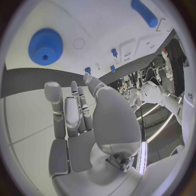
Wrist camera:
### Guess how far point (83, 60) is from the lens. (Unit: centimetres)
Estimated at 14.8 centimetres.

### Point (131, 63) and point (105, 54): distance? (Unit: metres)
roughly 0.246 metres

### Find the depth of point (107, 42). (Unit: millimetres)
I'd say 109 millimetres.

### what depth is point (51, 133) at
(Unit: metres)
0.764 metres from the camera.

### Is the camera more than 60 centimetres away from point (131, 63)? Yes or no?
no

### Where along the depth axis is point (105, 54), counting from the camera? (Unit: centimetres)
About 15.3 centimetres.

